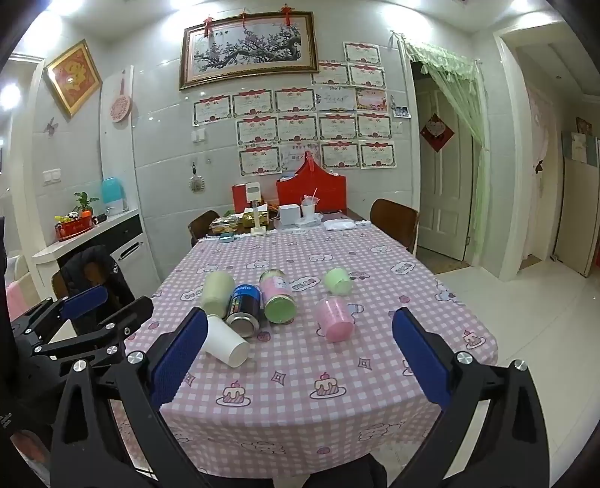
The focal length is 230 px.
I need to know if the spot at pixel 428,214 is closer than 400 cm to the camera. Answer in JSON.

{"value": true}

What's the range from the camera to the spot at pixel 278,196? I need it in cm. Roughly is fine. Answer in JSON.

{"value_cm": 140}

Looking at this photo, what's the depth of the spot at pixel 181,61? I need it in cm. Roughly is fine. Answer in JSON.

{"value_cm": 110}

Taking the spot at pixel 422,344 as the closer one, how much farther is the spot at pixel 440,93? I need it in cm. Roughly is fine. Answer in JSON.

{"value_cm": 162}

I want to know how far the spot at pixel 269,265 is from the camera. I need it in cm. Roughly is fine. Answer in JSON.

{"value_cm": 74}

